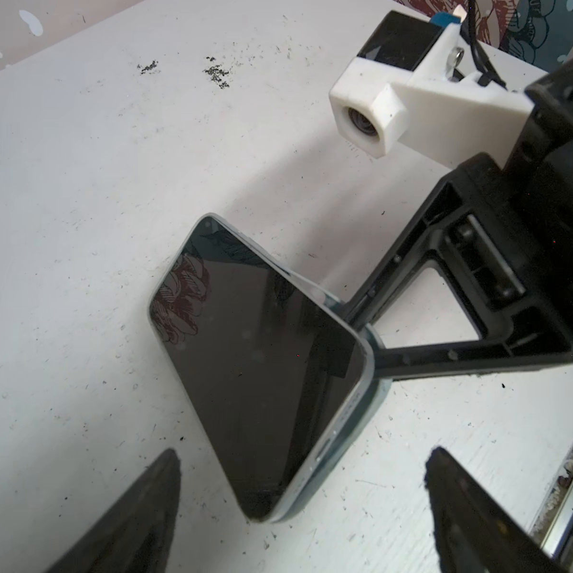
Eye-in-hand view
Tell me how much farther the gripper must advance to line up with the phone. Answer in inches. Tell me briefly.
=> Close to 1.4 inches.
